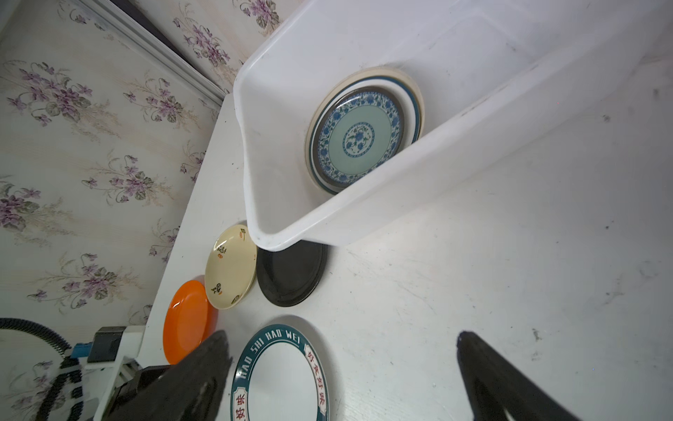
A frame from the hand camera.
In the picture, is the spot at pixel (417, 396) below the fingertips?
Yep.
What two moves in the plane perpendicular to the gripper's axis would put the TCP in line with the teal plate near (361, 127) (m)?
In the gripper's own frame, pointing the fingers straight at the teal plate near (361, 127) calls for a shift of 0.036 meters to the right and 0.029 meters up.
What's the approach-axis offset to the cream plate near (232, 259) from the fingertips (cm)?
Close to 32.8 centimeters.
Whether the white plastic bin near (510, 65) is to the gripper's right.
Yep.
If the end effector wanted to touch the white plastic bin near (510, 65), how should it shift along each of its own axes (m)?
Shift 0.227 meters to the right, 0.107 meters up and 0.292 meters forward.
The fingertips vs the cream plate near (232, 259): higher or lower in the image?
The fingertips are lower in the image.
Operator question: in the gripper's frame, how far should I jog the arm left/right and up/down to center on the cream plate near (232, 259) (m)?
To line the gripper up with the cream plate near (232, 259) in its own frame, it should move 0.217 meters to the left and 0.216 meters down.
